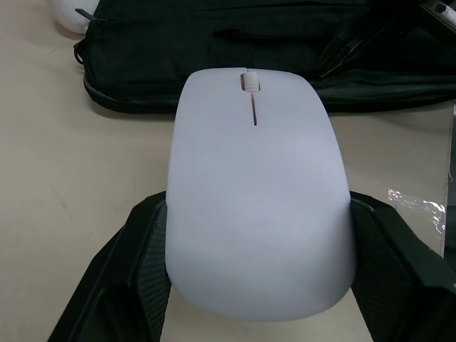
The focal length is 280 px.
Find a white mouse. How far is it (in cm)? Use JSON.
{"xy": [260, 241], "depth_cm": 7.5}
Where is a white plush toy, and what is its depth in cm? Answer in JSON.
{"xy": [64, 13], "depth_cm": 29.0}
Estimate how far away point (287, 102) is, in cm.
10.7
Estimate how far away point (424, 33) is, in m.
0.22
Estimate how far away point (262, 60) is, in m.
0.23
